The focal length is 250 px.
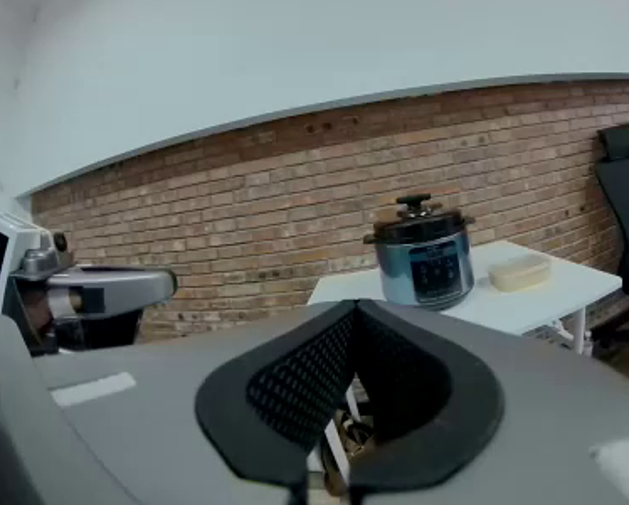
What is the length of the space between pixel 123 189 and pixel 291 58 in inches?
44.45

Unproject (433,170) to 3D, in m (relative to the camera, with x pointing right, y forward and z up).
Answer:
(0.481, 0.921, 0.317)

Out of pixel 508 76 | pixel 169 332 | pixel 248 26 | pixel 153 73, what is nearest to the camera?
pixel 508 76

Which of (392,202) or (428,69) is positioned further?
(392,202)

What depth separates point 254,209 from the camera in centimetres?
109.8

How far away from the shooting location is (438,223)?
20.99 inches

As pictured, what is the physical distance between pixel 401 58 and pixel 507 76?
0.449 meters

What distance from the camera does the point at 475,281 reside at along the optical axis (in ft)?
2.171

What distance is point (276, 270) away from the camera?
1.136 meters

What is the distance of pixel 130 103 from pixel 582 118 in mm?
2216

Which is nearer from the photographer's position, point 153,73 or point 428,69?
point 428,69

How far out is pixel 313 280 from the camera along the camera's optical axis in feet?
3.654

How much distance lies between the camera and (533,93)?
0.737m

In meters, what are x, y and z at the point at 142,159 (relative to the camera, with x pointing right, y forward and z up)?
(-0.918, 1.172, 0.427)

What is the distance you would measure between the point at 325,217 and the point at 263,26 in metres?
0.844

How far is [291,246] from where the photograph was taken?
3.609 ft

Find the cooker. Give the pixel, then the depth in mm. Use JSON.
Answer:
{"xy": [424, 251], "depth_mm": 535}

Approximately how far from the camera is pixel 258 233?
3.665 feet
